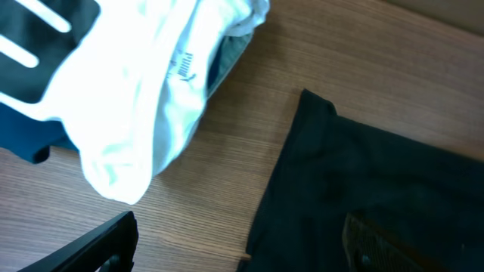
In the gripper's own frame, what is the left/right and up/down move toward the cloth at pixel column 125, row 97? I need it in centimeters. Format: JSON Use signs: + is right and down.
=> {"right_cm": -7.5, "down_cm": -2.5}
Does the black garment at pixel column 352, row 168 lie closer than 37 cm to the tips of the claw? Format: JSON
=> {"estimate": true}
What's the range from the camera to the cloth at pixel column 125, row 97? I need it in centimeters. Format: JSON
=> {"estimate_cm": 15.9}
